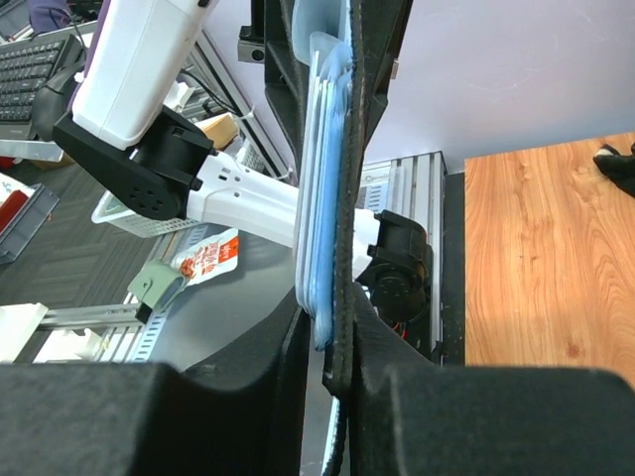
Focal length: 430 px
depth reading for the spot at (x=96, y=292): 237.7 cm
farther from lens, the spot at (x=311, y=299) or the spot at (x=262, y=201): the spot at (x=262, y=201)
the spot at (x=276, y=185) / the spot at (x=96, y=292) distance: 227.1 cm
nearer to lens (the spot at (x=552, y=251) / the spot at (x=391, y=252)): the spot at (x=391, y=252)
the spot at (x=518, y=356) distance from lens: 46.3 cm
distance from camera to the spot at (x=276, y=185): 44.6 cm
